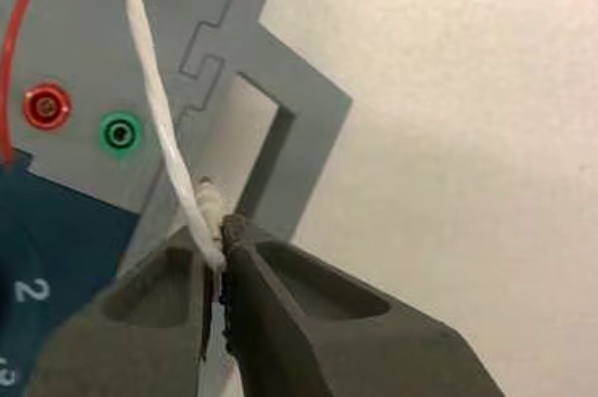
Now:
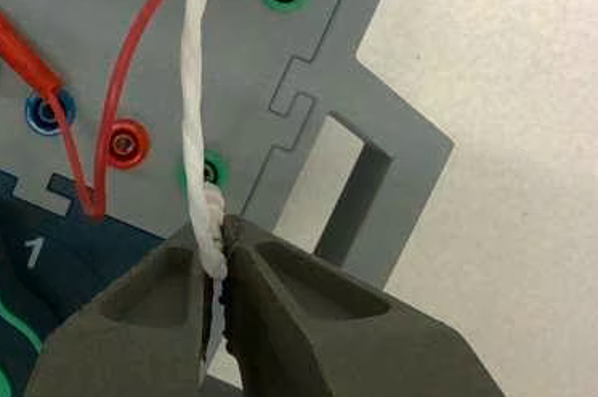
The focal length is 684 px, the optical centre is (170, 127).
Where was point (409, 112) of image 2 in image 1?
[310, 72]
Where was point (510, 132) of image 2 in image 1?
[426, 99]
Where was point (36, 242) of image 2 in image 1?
out of view
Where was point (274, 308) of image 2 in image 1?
on the gripper
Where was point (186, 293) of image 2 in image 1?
on the gripper
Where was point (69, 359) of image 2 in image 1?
on the gripper
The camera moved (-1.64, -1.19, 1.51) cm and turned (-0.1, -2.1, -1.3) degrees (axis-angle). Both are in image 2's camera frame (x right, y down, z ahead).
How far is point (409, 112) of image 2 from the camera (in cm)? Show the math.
Match in image 1: (310, 72)
Lens distortion: small
Corrected for the turn = (310, 72) rotated by (0.1, 2.1, 1.3) degrees = (338, 74)
Shift in x = 338 - 409 = -71 px
Pixels from centre = 338 - 170 = 168 px
Depth = (focal length · move right - pixels from centre · move ahead) / shift = (684 · (-1.64) - 168 · 1.51) / (-71) = (-1121.76 - 253.68) / (-71) = -1375.44 / (-71) = 19.4 cm
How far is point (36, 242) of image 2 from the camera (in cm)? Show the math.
Match in image 1: out of view, so can't triangulate
Estimated depth ≈ 19.5 cm
